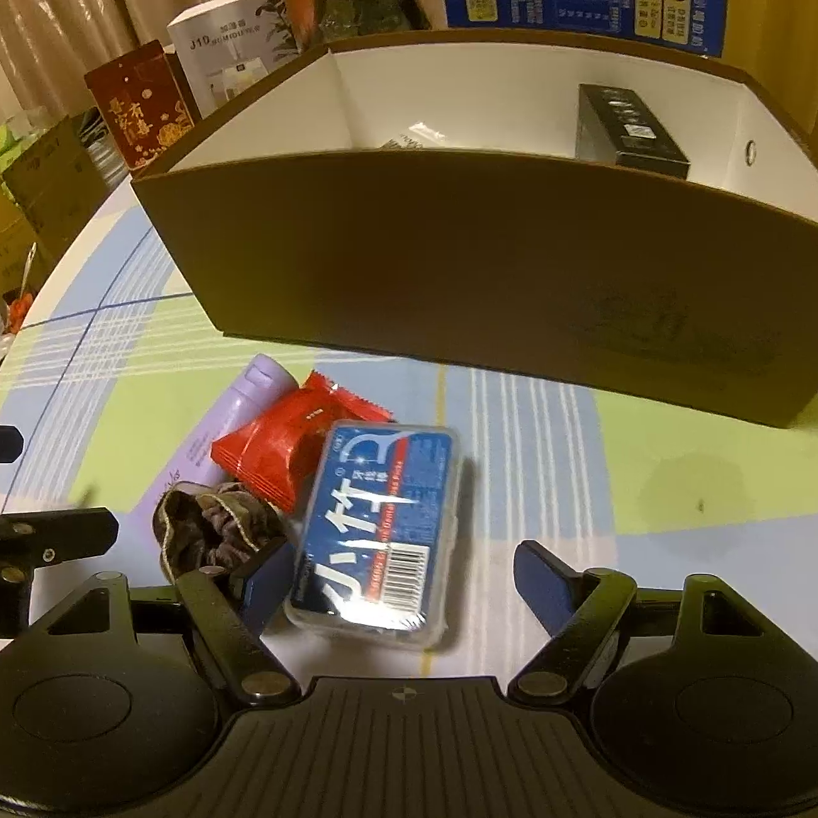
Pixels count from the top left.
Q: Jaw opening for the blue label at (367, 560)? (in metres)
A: Around 0.048 m, I'd say.
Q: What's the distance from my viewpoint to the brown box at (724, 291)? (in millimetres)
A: The brown box at (724, 291) sits about 139 mm away.
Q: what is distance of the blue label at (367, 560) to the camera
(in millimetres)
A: Estimated at 157 mm.
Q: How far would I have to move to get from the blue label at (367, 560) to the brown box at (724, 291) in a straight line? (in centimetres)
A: About 16.4 cm, straight-line.
